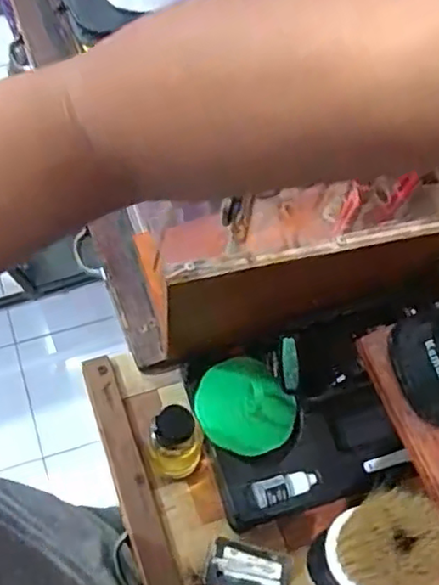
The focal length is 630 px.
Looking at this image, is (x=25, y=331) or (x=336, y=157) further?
(x=25, y=331)

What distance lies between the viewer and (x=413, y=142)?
0.146 metres

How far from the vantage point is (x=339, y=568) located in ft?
1.234

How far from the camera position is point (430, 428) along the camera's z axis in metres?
0.390

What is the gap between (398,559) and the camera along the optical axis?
32.4 centimetres

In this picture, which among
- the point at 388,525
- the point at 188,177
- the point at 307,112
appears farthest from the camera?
the point at 388,525

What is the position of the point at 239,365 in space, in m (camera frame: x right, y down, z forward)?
(0.016, 0.058, 0.488)

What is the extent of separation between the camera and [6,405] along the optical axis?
1.461 metres

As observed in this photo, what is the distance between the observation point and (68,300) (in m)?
1.581

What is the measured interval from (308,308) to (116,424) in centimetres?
17.8

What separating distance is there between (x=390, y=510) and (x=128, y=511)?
20.5cm

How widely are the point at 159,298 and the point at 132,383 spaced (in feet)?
0.243

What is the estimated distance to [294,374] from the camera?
48.3 cm

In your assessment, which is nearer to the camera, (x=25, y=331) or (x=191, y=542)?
(x=191, y=542)

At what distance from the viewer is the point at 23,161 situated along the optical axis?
0.229 m

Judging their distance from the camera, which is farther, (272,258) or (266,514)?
(266,514)

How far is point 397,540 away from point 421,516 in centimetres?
1.9

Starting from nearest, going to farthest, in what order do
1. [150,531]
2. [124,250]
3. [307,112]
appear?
1. [307,112]
2. [150,531]
3. [124,250]

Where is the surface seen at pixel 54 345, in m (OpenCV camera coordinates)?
(-0.412, 0.134, 1.538)

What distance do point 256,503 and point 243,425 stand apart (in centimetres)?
5.9

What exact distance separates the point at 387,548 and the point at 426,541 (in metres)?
0.022

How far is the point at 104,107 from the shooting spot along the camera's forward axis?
0.229 m

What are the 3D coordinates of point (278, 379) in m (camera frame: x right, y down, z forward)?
(0.045, 0.068, 0.482)
